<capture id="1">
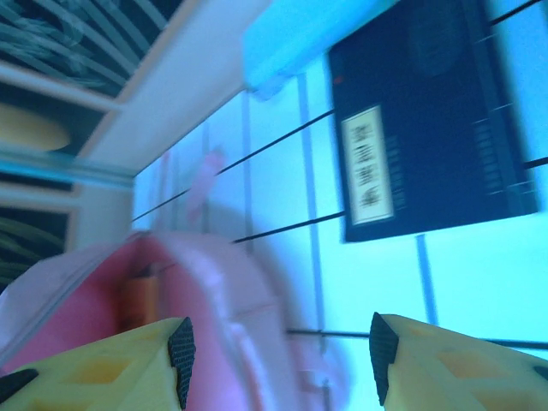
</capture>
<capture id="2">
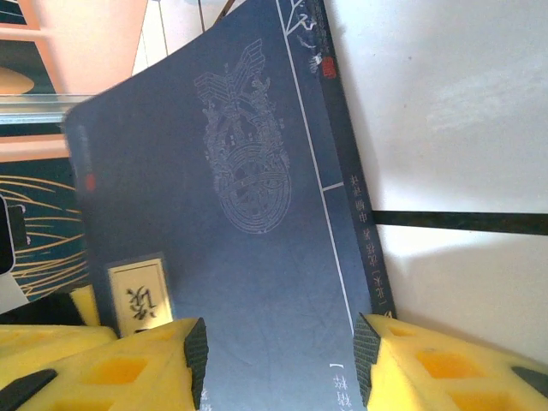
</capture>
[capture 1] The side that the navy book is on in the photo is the right.
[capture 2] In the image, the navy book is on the left.
